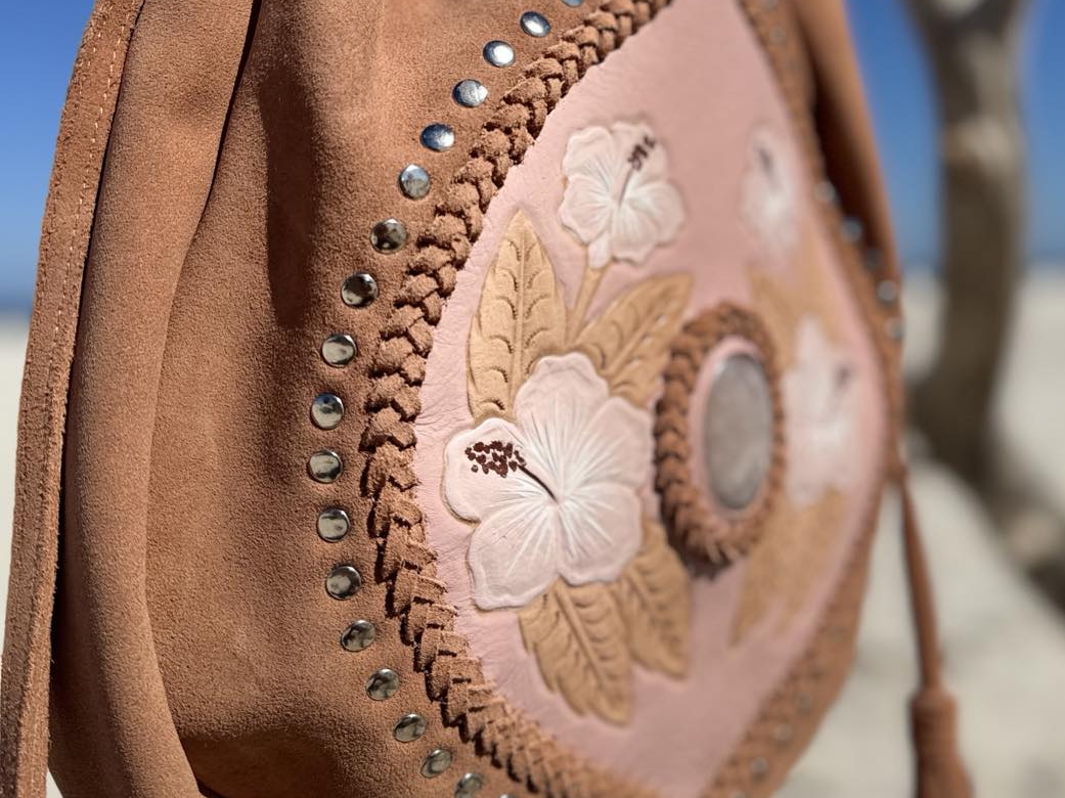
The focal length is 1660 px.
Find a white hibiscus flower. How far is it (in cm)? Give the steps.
Location: (551, 486)
Edge pixels: (498, 609), (596, 373)
Size in pixels = √((596 - 498)² + (609 - 373)²) = 256 px
Actual size ≈ 5.5 cm
Distance from the camera = focal length × actual size / size in pixels = 1660 × 5.5 / 256 = 35.7 cm
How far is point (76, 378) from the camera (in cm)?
30.5
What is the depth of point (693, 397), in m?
0.39
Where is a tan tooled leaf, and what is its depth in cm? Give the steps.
Location: (513, 320)
Edge pixels: (483, 419), (530, 220)
Size in pixels = √((530 - 483)² + (419 - 220)²) = 204 px
Actual size ≈ 4.3 cm
Distance from the camera = focal length × actual size / size in pixels = 1660 × 4.3 / 204 = 35.0 cm
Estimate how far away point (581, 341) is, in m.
0.37
